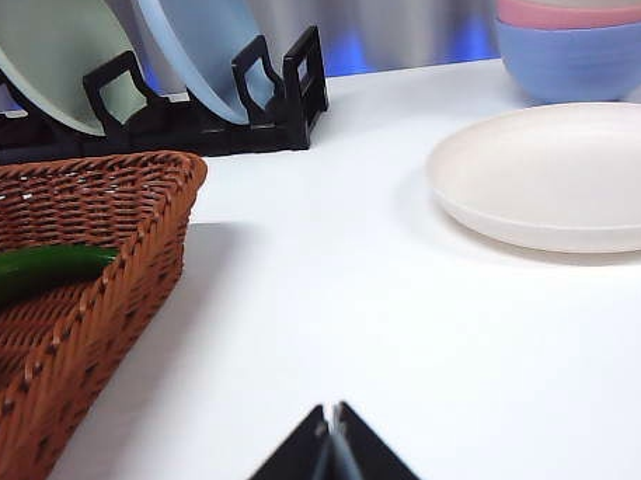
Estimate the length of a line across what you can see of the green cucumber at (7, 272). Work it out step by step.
Real size: about 3.0 cm
Edges: (1, 253), (18, 302)
Size in the image = sqrt((18 - 1)^2 + (302 - 253)^2) = 52 px
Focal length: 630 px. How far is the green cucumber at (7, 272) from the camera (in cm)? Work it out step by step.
Depth = focal length * real size / size in the image = 630 * 3.0 / 52 = 36.3 cm
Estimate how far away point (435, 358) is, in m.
0.310
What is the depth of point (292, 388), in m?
0.307
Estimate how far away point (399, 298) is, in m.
0.359
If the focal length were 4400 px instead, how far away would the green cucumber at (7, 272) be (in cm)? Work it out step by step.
Depth = focal length * real size / size in the image = 4400 * 3.0 / 52 = 253.8 cm
